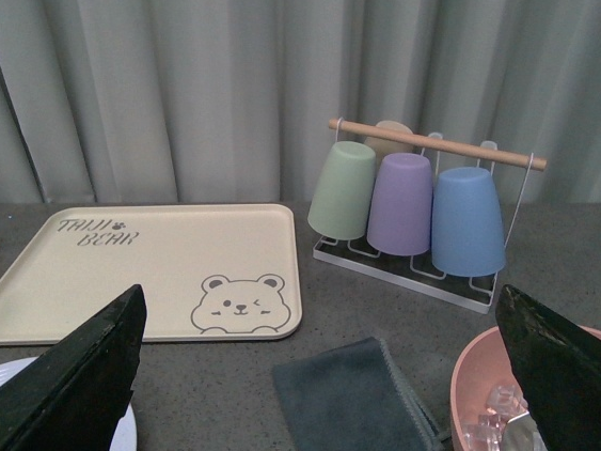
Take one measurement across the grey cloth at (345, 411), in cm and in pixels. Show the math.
Real size ≈ 12.2 cm
Endpoints: (289, 428), (413, 391)
Size in the image = sqrt((413 - 289)^2 + (428 - 391)^2) = 129 px
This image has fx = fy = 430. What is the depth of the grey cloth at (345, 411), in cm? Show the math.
Distance from the camera = focal length * real size / size in the image = 430 * 12.2 / 129 = 40.7 cm
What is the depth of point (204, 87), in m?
0.622
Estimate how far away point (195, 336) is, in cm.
45.9
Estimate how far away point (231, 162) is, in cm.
68.7
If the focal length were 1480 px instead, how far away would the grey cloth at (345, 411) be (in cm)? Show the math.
Distance from the camera = focal length * real size / size in the image = 1480 * 12.2 / 129 = 140.0 cm
